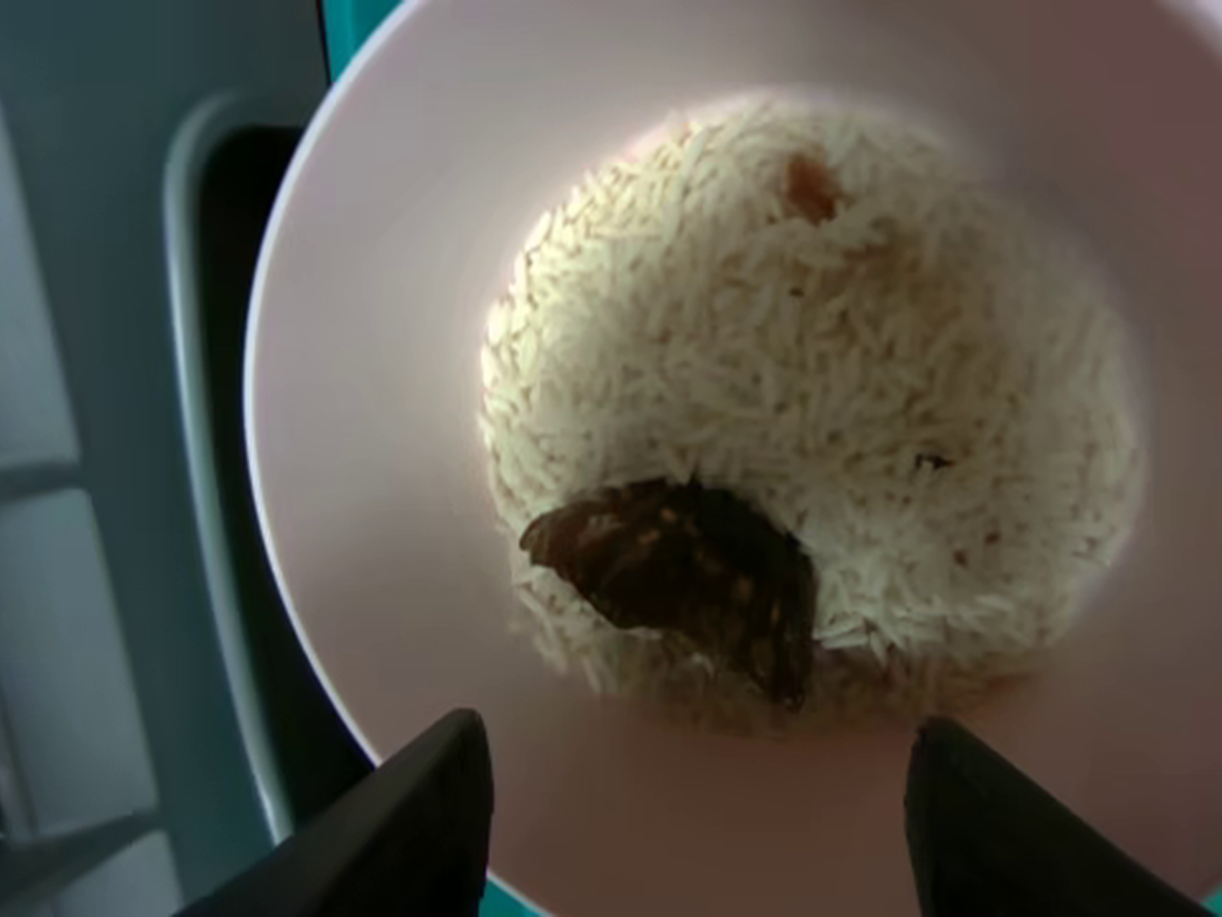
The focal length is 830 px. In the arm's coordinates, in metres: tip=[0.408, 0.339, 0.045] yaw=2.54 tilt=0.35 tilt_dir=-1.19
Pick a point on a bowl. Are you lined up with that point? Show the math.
Bowl: at (665, 806)
Going straight down, the gripper lands at: (733, 682)
Error right in the picture ~ -0.008 m
Error up in the picture ~ -0.018 m
Picture right, in the arm's axes = (cos(yaw), sin(yaw)) = (cos(2.54), sin(2.54)) = (-0.824, 0.566)
Picture up, in the arm's axes = (-sin(yaw), cos(yaw)) = (-0.566, -0.824)
Move = error right * picture right + error up * picture up = -0.008 * (-0.824, 0.566) + (-0.018) * (-0.566, -0.824) = (0.017, 0.010) m
Goal = tip + move = (0.408, 0.339) + (0.017, 0.010) = (0.425, 0.349) m
Distance to move = sqrt(0.017**2 + 0.010**2) = 0.01972 m
Lined up (within 0.02 m)? 0.01972 < 0.02, so yes
